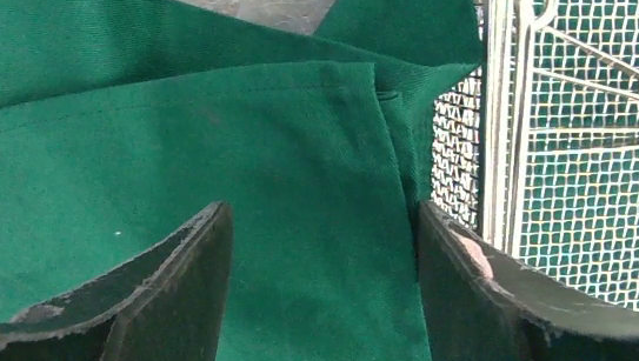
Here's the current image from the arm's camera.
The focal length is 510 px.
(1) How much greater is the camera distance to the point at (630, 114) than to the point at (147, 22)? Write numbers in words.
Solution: Three centimetres.
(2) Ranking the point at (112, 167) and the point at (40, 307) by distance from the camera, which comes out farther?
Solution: The point at (112, 167).
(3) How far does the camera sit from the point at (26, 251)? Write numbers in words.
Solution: Twenty centimetres.
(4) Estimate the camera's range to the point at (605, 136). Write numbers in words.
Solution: Twenty-one centimetres.
